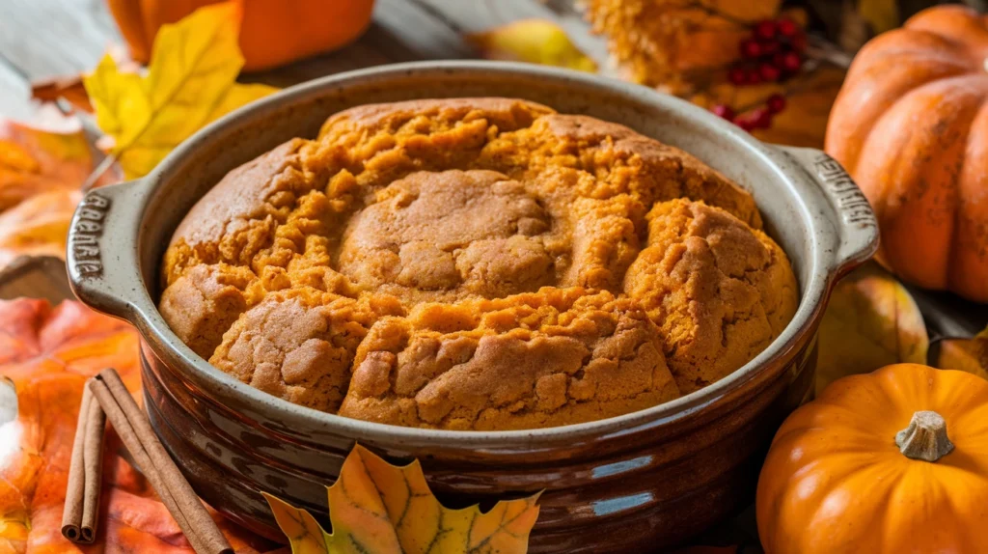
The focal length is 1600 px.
Input: What's the cinnamon stick at (85, 473)'s width?
Output: about 0.4 in
Input: Figure out the length of the ceramic baking dish at (566, 464).
Output: about 9.5 in
Input: What size is the pumpkin dump cake at (477, 270) along its longest edge?
Output: about 8.3 in
